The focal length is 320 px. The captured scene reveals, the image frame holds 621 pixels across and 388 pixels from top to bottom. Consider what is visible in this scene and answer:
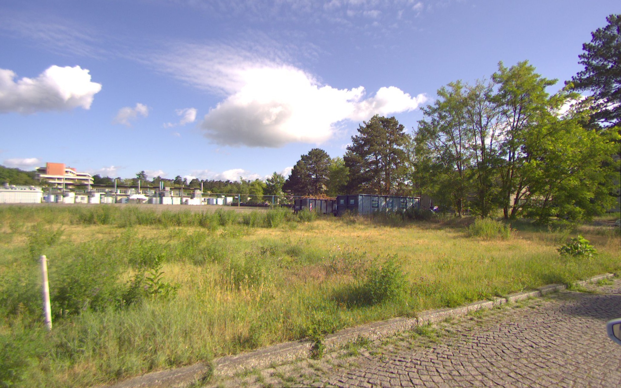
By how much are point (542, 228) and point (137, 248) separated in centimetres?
1692

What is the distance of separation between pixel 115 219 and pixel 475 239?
1477cm

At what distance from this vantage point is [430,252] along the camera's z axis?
9.20m

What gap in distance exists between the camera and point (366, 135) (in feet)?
201

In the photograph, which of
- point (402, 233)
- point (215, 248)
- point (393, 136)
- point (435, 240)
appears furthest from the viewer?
point (393, 136)

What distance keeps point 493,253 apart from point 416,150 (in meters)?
17.0

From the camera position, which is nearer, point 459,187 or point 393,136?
point 459,187

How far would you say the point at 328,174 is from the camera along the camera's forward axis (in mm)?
77645

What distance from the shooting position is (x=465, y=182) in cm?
2153

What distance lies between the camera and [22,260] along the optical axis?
20.8 feet

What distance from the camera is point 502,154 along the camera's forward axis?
1942 cm

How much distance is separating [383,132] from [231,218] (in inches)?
2034

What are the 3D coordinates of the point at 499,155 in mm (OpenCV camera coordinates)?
(11254, -2353, 19172)

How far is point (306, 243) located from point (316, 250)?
1.14 metres

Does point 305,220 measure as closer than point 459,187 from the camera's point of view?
Yes

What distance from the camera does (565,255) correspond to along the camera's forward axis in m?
7.76

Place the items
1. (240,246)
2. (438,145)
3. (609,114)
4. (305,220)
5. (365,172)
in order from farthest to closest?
(365,172) > (609,114) > (438,145) > (305,220) > (240,246)

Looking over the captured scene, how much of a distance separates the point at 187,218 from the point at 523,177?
1796 cm

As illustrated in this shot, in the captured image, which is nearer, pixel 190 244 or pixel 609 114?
pixel 190 244

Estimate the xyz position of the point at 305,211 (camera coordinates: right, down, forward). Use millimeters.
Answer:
(-446, 849, 18302)

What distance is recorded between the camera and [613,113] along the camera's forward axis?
28.8m

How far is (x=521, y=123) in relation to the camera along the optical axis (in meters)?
18.5

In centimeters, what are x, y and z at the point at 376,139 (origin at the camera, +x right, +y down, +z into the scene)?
(1249, -1060, 6205)
